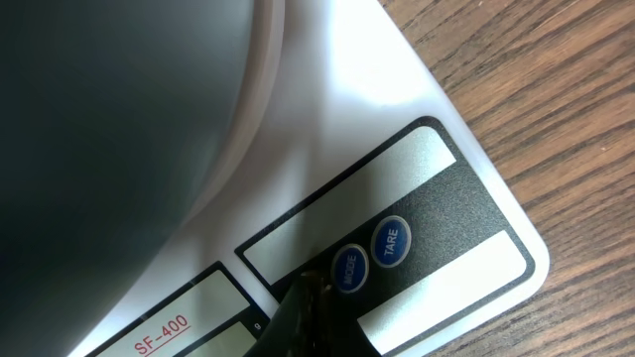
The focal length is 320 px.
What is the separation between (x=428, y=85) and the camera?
0.270 ft

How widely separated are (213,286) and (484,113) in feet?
0.33

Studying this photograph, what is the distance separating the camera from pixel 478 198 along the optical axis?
8.7 centimetres

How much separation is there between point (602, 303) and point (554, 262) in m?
0.02

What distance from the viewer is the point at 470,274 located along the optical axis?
0.09 m

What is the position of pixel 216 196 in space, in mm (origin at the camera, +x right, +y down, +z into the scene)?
(-30, 5, 94)

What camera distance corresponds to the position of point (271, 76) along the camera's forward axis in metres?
0.09

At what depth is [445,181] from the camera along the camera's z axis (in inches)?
3.40

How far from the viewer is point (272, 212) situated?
0.304ft

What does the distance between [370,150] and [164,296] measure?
0.257 feet

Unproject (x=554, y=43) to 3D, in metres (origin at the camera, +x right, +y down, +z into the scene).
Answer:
(0.070, -0.041, 0.096)

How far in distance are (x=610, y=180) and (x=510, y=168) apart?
29 mm

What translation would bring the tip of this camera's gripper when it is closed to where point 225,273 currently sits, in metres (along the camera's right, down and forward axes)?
(-0.027, -0.005, 0.002)

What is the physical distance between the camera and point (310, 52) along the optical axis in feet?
0.28

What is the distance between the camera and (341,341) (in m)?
0.06

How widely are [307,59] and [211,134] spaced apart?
0.112ft

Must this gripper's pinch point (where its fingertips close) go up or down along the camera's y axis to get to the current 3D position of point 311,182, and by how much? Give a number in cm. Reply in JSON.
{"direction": "up", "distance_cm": 3.3}

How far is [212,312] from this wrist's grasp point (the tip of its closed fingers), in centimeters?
3.4

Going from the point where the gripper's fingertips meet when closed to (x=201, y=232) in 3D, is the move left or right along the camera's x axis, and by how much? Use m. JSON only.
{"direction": "left", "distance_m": 0.034}

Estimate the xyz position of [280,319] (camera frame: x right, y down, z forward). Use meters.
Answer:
(-0.008, 0.029, 0.067)

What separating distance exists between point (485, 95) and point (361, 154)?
0.154 feet

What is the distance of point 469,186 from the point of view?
0.09 m
